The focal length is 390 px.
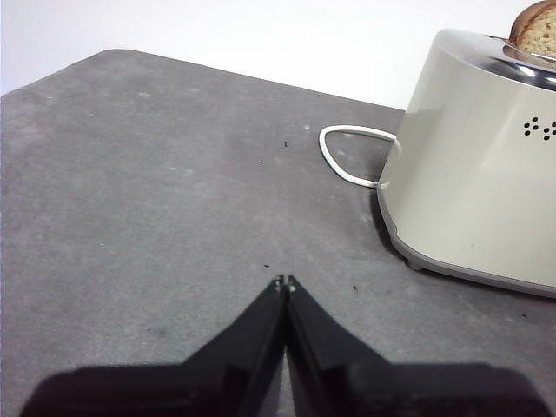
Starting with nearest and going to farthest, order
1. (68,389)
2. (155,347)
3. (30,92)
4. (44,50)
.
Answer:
(68,389) → (155,347) → (30,92) → (44,50)

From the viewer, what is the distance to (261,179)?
0.43m

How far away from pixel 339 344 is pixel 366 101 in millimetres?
737

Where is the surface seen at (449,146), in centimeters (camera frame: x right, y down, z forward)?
(12.1, -4.6, 29.1)

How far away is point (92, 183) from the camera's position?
0.36 meters

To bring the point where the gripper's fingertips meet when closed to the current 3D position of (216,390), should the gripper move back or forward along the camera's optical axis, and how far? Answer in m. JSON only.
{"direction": "back", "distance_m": 0.079}

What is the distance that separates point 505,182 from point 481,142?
0.113ft

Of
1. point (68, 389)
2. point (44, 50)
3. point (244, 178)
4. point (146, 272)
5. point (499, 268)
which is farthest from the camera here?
point (44, 50)

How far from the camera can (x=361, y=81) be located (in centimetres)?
74.6

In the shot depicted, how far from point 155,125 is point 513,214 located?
0.40 m

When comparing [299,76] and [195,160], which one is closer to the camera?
[195,160]

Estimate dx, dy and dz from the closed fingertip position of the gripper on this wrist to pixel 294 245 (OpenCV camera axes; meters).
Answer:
(0.008, 0.005, 0.211)

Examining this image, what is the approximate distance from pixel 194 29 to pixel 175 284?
0.57m

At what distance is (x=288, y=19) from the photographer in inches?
27.15

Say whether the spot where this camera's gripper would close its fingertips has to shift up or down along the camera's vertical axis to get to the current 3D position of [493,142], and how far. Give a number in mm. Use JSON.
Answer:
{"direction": "up", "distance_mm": 72}

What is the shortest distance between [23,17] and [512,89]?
78.7cm

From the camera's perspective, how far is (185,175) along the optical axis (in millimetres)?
403

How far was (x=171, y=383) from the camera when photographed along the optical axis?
54mm

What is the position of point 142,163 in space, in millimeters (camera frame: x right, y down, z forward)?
(-145, -47, 406)

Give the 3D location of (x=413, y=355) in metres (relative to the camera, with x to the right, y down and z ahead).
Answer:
(0.088, 0.100, 0.270)

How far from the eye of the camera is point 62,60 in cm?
73.0

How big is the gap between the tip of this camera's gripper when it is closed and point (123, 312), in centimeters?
16.3

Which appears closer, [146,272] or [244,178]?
[146,272]

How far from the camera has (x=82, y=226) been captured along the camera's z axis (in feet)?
1.02

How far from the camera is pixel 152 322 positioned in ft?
0.82

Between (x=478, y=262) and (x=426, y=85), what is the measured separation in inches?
6.08

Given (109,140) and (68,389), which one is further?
(109,140)
